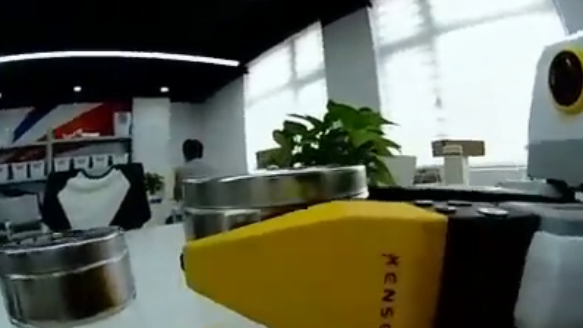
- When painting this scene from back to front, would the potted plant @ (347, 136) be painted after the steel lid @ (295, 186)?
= no
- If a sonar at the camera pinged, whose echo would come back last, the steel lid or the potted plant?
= the potted plant
